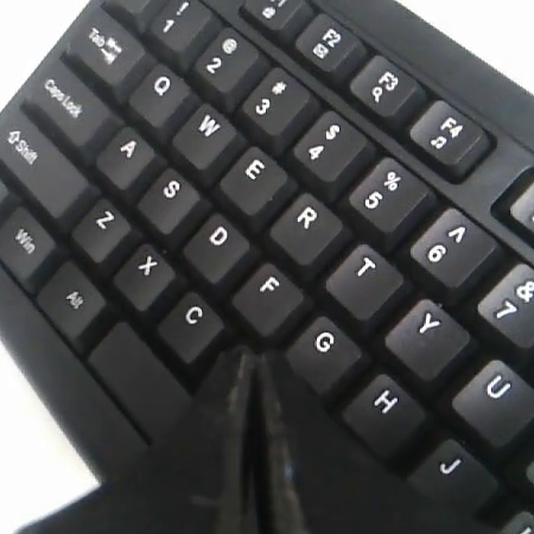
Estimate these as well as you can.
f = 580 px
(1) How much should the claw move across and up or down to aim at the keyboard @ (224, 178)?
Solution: 0.7 cm to the left and 4.0 cm up
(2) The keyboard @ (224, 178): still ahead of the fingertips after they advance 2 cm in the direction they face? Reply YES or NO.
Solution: YES
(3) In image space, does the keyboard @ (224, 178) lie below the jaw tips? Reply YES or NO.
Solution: NO
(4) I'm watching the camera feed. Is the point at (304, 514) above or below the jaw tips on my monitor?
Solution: below
